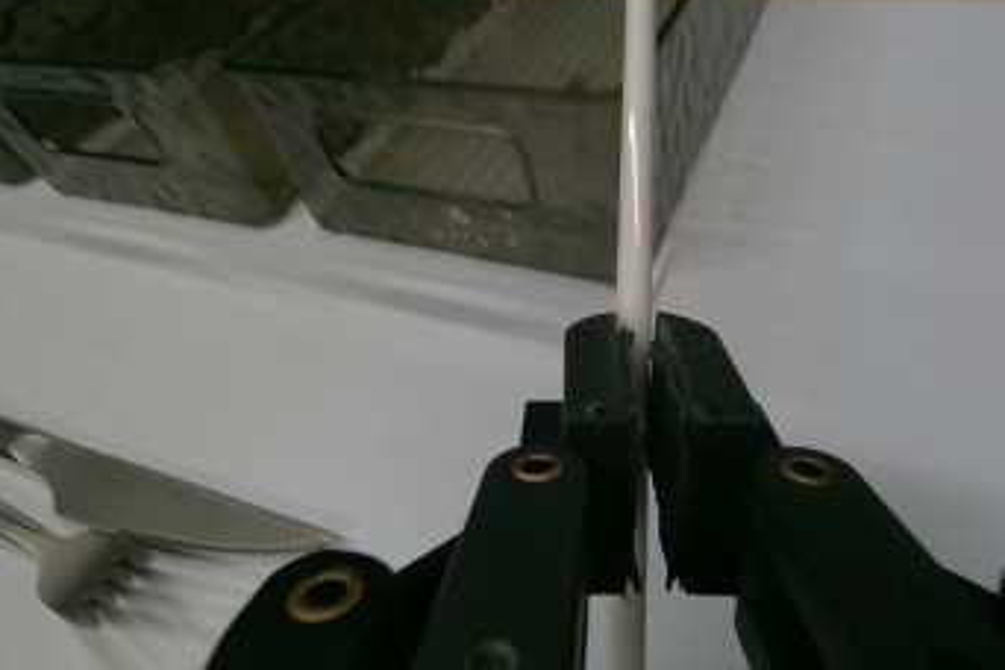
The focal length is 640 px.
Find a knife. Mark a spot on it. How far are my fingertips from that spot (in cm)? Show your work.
Where the fingertips would meet: at (620, 354), depth ≈ 11.2 cm
Knife: at (113, 495), depth ≈ 19.9 cm
Forward = object depth − fingertip depth = 19.9 − 11.2 = 8.7 cm
Right of the fingertips ≈ -15.2 cm
Down from the fingertips ≈ 4.9 cm
Distance = √(forward² + right² + down²) = √(8.7² + (-15.2)² + 4.9²) = 18.2 cm
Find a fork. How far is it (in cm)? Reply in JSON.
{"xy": [86, 559], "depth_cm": 18.6}
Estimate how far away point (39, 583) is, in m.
0.185
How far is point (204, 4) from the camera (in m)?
0.411
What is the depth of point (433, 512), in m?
0.181
